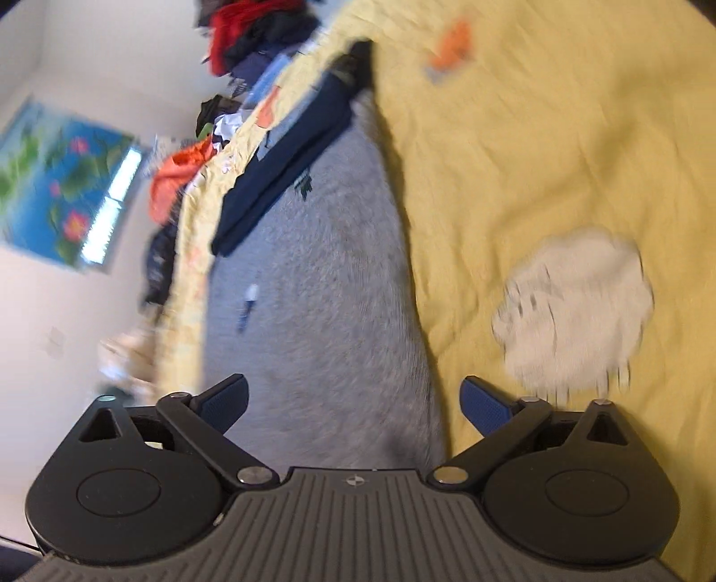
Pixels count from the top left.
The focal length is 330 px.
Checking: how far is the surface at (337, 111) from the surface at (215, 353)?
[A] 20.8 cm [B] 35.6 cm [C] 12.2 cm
[B]
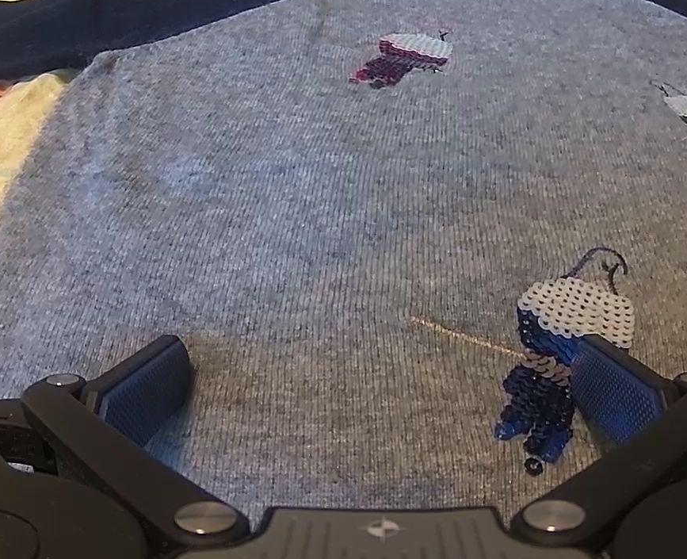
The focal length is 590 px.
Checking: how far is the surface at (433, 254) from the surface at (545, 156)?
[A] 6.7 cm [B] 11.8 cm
[A]
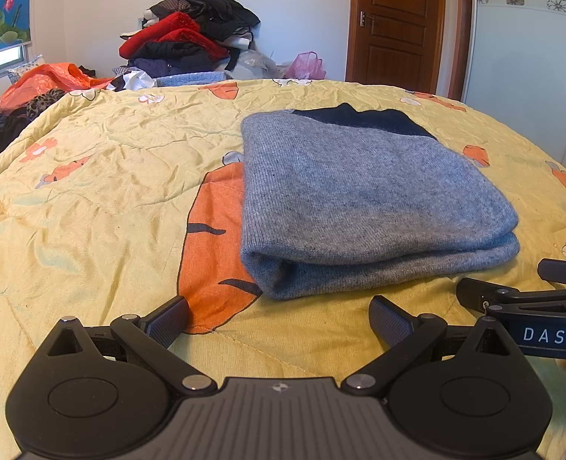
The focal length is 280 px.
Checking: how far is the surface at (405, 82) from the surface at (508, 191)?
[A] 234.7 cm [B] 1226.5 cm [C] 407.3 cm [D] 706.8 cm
[A]
